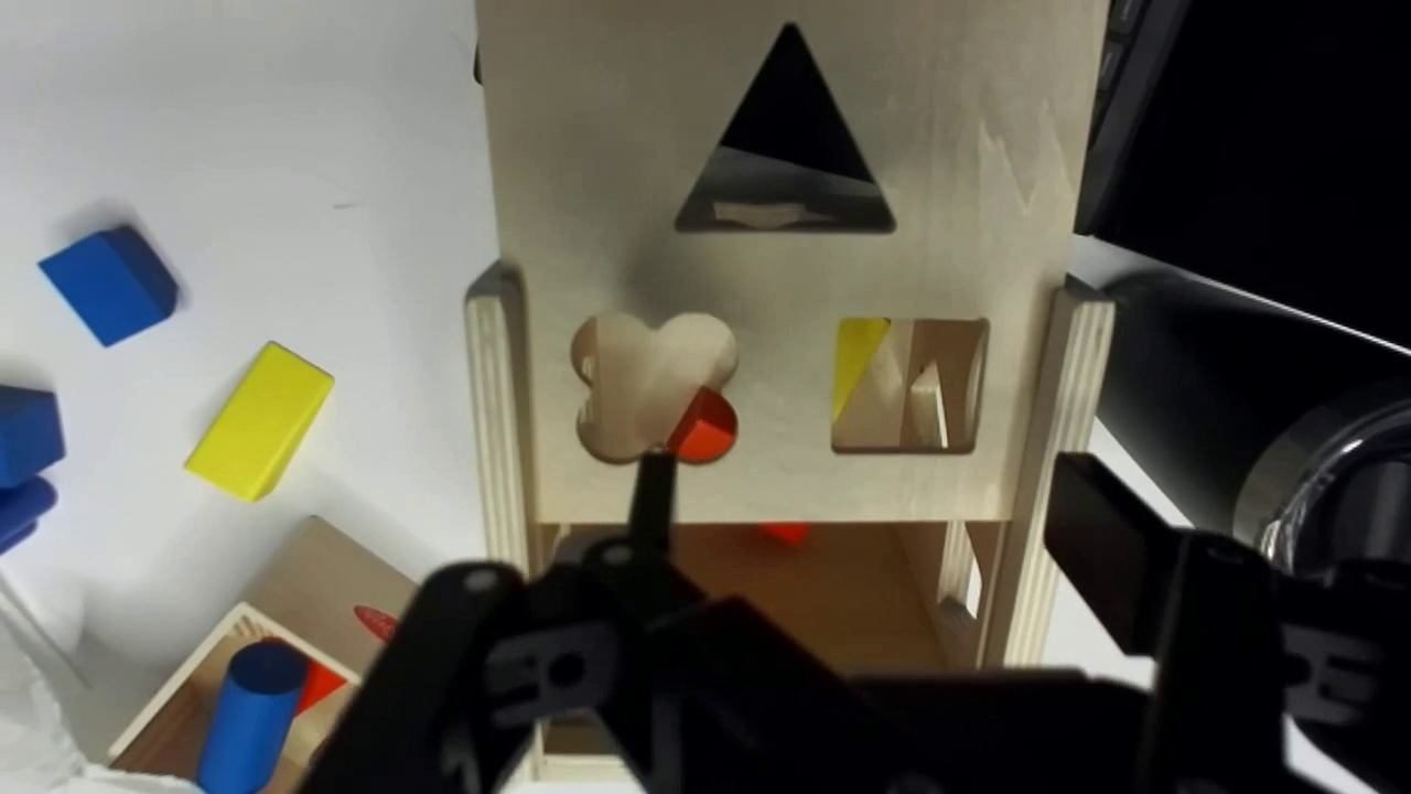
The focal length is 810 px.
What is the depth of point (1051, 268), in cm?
18.2
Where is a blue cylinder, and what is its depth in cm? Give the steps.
Position in the image: (254, 716)
Endpoints: (215, 707), (289, 730)
Size in the image = √((289 - 215)² + (730 - 707)²) = 77 px
Physical size ≈ 3.0 cm
Depth = focal length · physical size / size in the image = 810 · 3.0 / 77 = 31.6 cm
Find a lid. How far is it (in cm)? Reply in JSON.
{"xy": [772, 275], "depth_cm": 18.3}
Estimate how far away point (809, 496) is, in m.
0.20
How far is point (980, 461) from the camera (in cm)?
20.1
